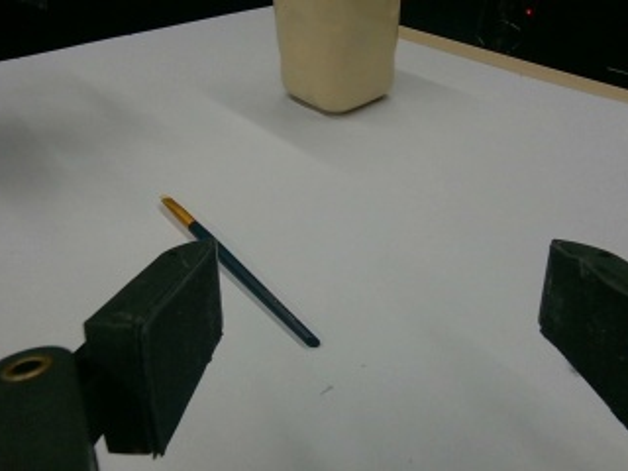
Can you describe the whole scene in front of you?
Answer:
A thin dark paintbrush with a golden tip end lies on a pale, flat tabletop between my two dark gripper fingers. A cream-coloured container stands further back, with its top out of view. Beyond the table edge the background is very dark.
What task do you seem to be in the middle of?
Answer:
Possibly picking up a paintbrush
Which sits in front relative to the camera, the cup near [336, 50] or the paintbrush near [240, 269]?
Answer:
paintbrush
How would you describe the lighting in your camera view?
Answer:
Dim, with soft shadows and a dark background
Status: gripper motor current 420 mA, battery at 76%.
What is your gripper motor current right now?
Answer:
420 mA
